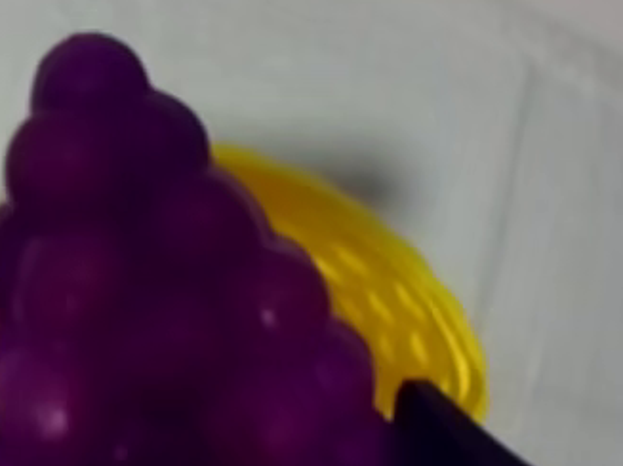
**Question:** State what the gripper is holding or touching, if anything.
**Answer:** The dark tip at the edge appears right beside the purple grapes, but it is unclear whether it is gripping them.

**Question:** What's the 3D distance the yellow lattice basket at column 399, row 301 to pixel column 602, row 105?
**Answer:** approx. 21.1 centimeters

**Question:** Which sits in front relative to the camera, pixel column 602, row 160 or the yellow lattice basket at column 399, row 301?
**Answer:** the yellow lattice basket at column 399, row 301

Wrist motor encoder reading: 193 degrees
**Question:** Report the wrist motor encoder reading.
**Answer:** The wrist motor encoder reads 193 degrees.

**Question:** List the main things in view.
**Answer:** purple grapes, yellow basket, dark gripper tip, pale surface

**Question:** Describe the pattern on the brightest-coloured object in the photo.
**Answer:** rows of small lattice-like gaps

